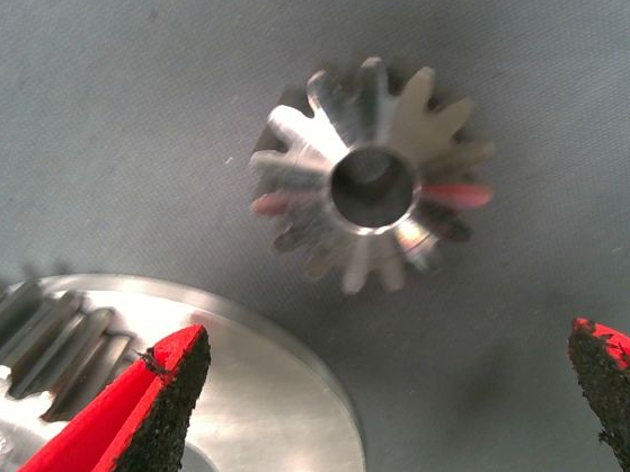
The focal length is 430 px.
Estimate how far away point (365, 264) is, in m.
0.091
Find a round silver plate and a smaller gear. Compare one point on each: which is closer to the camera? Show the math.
Round silver plate: pixel (274, 435), depth ≈ 12.6 cm
Smaller gear: pixel (372, 184), depth ≈ 8.8 cm
Compare the depths: 8.8 < 12.6
Answer: smaller gear
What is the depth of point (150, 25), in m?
0.083
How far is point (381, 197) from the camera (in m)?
0.088
